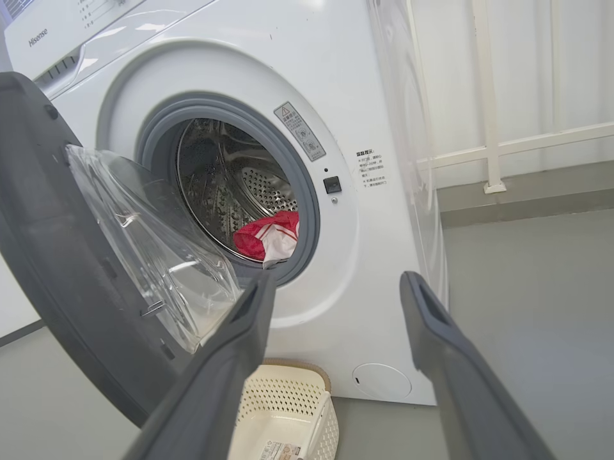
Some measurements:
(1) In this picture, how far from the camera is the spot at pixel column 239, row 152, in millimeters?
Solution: 740 mm
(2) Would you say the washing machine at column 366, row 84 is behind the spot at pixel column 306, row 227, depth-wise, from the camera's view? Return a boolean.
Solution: False
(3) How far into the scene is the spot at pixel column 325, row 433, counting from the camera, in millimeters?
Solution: 451 mm
